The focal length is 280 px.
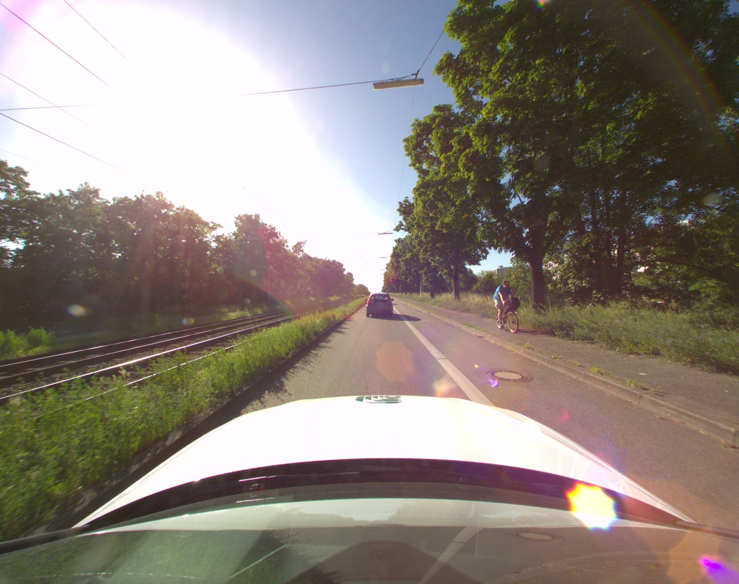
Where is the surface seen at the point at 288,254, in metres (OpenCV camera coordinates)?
(-16.56, -6.84, 53.27)

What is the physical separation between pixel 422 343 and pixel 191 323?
42.5ft

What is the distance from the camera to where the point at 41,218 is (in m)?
20.6

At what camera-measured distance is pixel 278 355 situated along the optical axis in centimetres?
582

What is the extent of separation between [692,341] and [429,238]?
2036cm

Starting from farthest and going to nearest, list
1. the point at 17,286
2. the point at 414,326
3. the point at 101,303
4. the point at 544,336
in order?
the point at 101,303 → the point at 17,286 → the point at 414,326 → the point at 544,336

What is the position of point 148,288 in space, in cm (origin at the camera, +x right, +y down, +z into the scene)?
(-2473, -23, 3020)

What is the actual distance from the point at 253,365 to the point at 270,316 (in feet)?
58.0

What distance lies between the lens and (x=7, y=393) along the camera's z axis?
16.3 feet

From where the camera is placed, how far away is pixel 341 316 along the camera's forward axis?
15.6m

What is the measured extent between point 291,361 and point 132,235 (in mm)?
27246

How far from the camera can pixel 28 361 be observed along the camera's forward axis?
7506 millimetres

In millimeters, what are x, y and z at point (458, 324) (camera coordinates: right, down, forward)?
(3794, 1503, 12516)

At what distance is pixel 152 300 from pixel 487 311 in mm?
37623

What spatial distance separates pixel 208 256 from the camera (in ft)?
107

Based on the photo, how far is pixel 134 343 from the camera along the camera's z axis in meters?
9.92

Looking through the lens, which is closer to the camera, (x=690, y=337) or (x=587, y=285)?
(x=690, y=337)

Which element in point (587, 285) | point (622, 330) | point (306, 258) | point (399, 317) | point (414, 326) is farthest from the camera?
point (306, 258)

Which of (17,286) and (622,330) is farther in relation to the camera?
(17,286)

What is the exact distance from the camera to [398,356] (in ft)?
21.2

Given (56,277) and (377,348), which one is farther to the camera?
(56,277)

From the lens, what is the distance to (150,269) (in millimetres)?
29618

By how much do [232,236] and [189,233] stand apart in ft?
39.0
